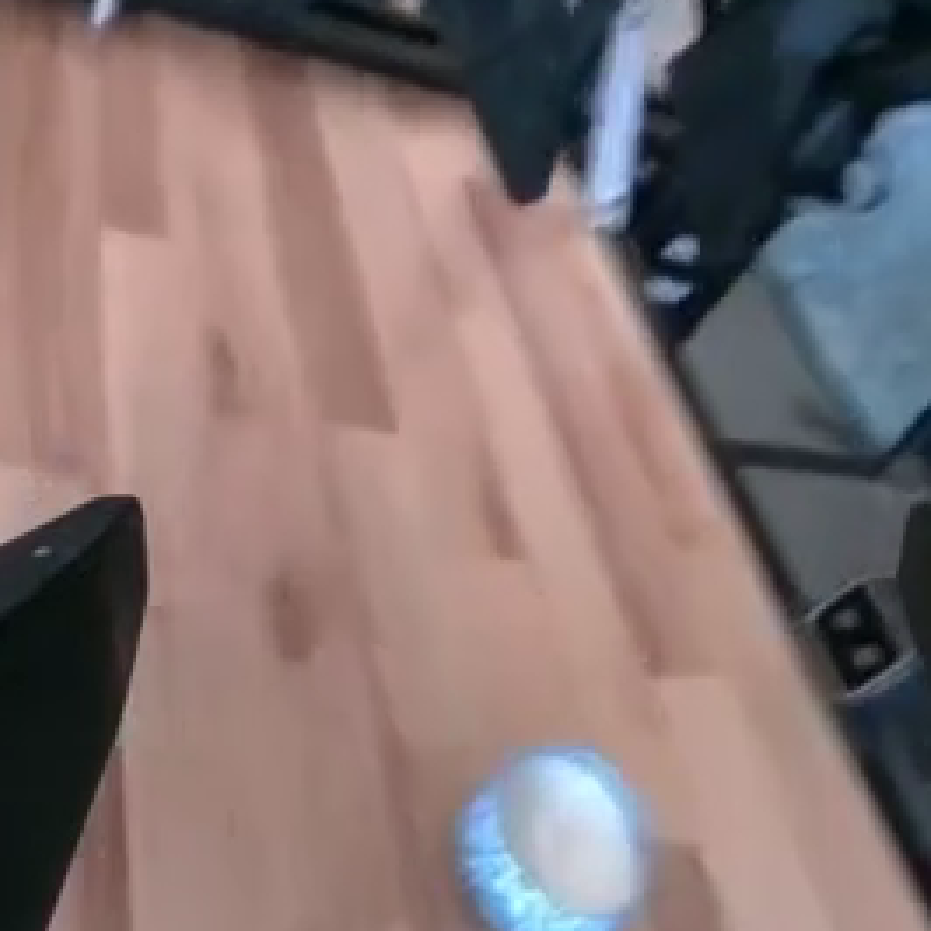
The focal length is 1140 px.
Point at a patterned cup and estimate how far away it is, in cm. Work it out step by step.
Position in the image: (554, 838)
Opposite edges: (488, 782), (624, 918)
Apparent span = √((624 − 488)² + (918 − 782)²) = 192 px
Actual span ≈ 5.9 cm
Distance from the camera = focal length × actual span ÷ apparent span = 1140 × 5.9 ÷ 192 = 35.0 cm
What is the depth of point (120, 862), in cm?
33.2
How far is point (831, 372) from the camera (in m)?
2.584
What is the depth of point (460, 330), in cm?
59.0
